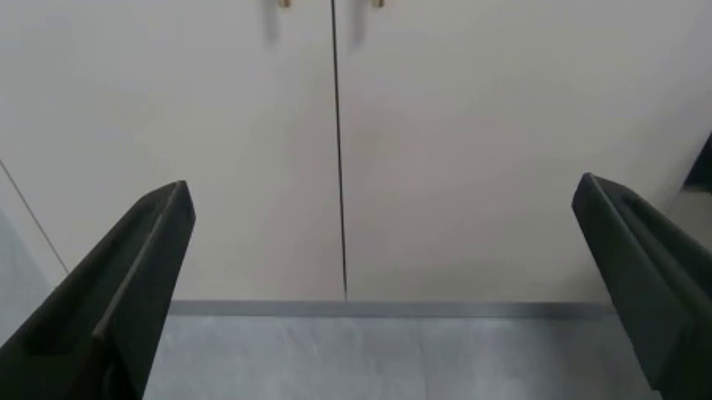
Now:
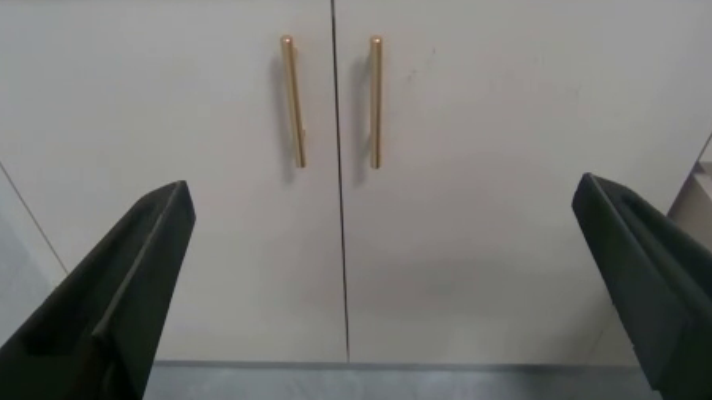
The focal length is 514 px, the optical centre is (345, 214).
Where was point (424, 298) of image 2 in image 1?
[435, 210]
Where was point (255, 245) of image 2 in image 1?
[233, 136]
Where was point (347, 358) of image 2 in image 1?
[344, 296]
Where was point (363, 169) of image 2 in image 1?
[362, 22]
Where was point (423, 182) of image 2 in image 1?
[435, 38]
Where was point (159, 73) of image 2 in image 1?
out of view
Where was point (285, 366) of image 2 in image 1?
[274, 313]
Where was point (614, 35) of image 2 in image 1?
out of view
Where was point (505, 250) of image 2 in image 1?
[532, 141]
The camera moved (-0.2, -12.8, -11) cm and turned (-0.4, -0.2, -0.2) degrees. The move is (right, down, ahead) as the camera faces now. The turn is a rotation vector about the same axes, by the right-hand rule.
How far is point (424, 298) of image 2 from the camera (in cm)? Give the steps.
Same point in image 1: (435, 210)
Lens distortion: small
Corrected for the turn = (435, 210) rotated by (0.4, 0.2, 0.2) degrees = (437, 207)
Disparity in y = 207 - 298 = -91 px
Pixels from centre = 207 - 214 = -7 px
Depth = (focal length * move down - pixels from centre * move ahead) / disparity = (514 * (-12.8) - (-7) * (-11)) / (-91) = (-6579.2 - 77) / (-91) = -6656.2 / (-91) = 73.1 cm
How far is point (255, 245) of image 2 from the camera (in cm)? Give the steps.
Same point in image 1: (233, 136)
Lens distortion: small
Corrected for the turn = (233, 136) rotated by (0.4, 0.2, 0.2) degrees = (235, 132)
Disparity in y = 132 - 245 = -113 px
Pixels from centre = 132 - 214 = -82 px
Depth = (focal length * move down - pixels from centre * move ahead) / disparity = (514 * (-12.8) - (-82) * (-11)) / (-113) = (-6579.2 - 902) / (-113) = -7481.2 / (-113) = 66.2 cm
